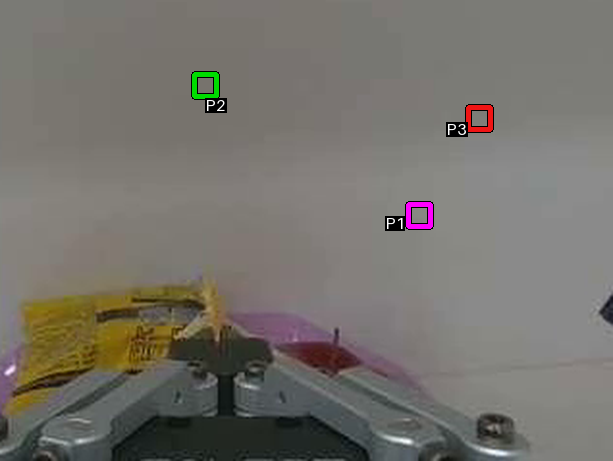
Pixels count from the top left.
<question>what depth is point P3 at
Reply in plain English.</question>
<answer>Its depth is about 45.6 cm.</answer>
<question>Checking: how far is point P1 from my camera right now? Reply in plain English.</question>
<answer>I'd estimate 47.2 cm.</answer>
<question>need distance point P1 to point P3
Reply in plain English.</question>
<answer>That's roughly 6.6 cm.</answer>
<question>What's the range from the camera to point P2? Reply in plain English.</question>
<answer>41.3 cm.</answer>
